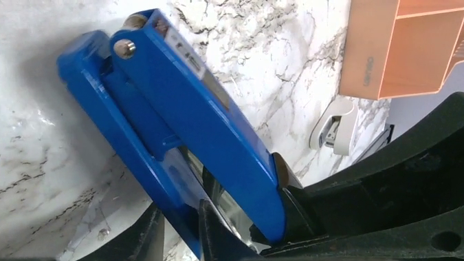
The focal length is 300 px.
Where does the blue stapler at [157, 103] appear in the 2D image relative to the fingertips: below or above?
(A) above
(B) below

(A) above

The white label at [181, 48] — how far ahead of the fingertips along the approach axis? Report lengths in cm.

1.8 cm.

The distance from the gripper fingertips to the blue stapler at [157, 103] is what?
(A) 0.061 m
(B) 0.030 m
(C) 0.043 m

(A) 0.061 m

